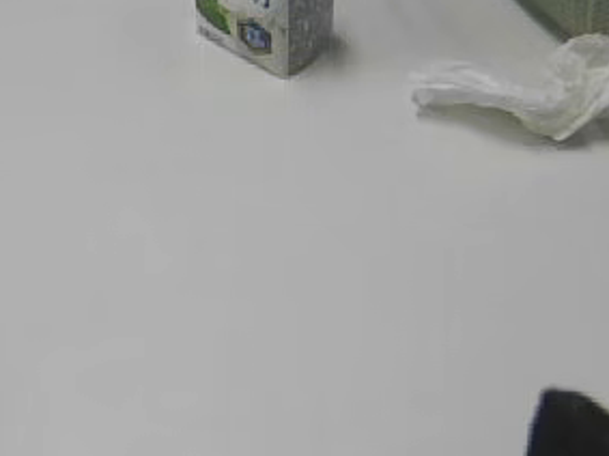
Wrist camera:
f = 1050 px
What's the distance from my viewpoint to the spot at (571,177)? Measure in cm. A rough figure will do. 49
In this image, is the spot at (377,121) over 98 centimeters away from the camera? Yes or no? no
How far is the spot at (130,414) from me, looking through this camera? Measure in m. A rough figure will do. 0.39
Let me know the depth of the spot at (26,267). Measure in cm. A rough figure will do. 43
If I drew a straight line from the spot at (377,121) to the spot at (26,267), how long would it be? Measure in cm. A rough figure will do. 18
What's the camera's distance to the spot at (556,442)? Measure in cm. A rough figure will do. 11
